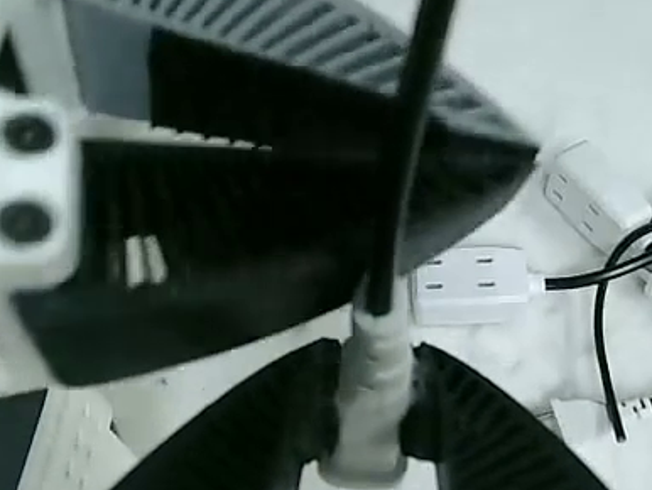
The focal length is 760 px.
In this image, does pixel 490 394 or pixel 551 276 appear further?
pixel 551 276

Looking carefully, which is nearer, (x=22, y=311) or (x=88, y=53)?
(x=22, y=311)

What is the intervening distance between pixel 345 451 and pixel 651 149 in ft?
1.02

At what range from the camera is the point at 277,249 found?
0.09 metres

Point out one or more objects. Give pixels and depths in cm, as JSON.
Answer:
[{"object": "white two-prong plug", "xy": [369, 409], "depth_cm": 11.9}]

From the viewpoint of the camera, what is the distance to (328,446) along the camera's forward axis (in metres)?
0.12

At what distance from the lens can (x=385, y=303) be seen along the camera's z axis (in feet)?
0.35

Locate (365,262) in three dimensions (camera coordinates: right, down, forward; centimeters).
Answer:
(0.5, 0.2, 10.3)

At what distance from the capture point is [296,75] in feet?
0.33

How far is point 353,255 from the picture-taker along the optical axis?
10.0cm

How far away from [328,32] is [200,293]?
0.133 ft

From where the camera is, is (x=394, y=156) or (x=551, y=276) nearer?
(x=394, y=156)

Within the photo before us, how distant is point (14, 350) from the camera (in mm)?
84

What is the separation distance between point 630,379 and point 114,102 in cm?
26.5

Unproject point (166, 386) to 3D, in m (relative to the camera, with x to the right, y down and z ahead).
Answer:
(-0.066, 0.058, 0.324)

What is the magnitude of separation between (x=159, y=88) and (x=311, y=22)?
0.072 feet

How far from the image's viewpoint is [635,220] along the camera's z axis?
32.3cm

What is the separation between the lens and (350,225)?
0.319 ft
